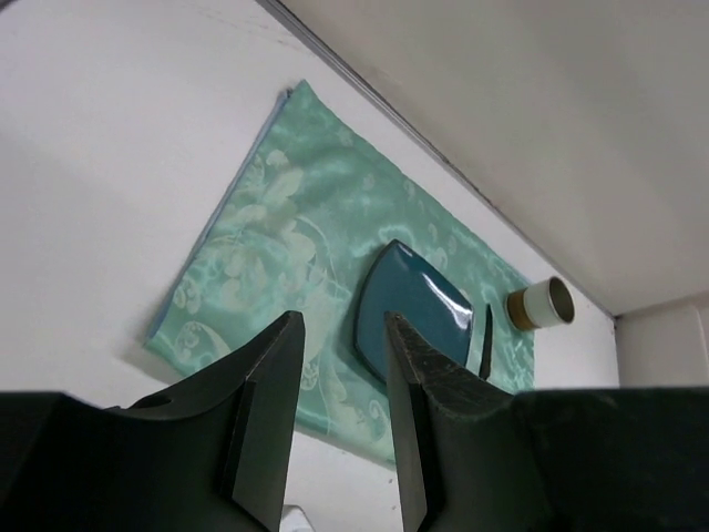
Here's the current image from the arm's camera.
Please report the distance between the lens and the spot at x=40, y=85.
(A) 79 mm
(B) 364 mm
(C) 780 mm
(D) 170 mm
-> B
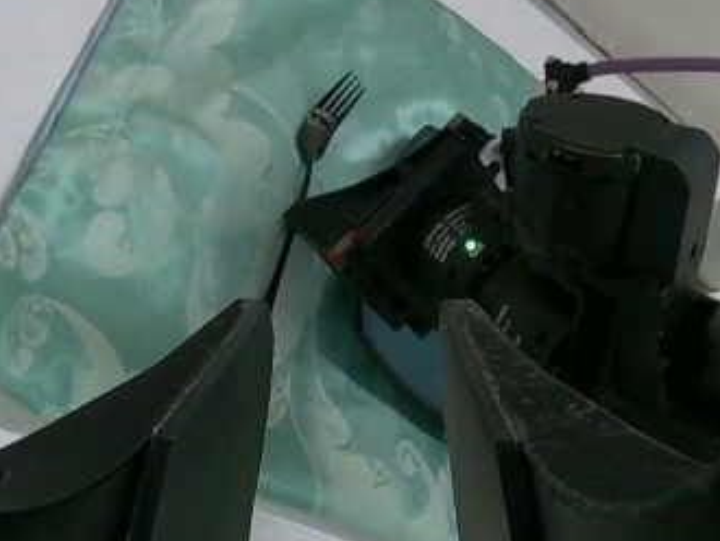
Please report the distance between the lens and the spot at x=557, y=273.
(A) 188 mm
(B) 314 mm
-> B
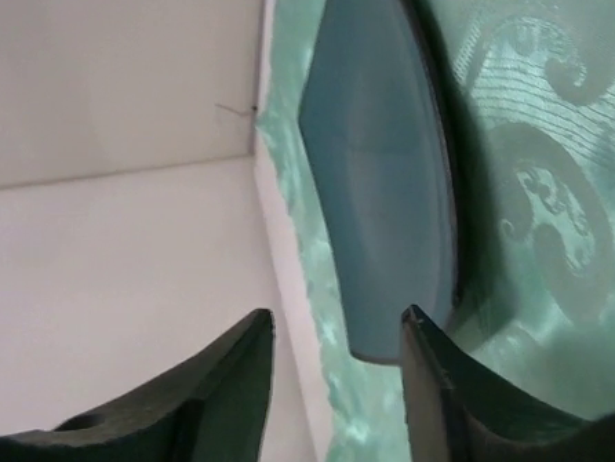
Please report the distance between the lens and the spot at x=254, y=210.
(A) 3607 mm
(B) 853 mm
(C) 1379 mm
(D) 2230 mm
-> B
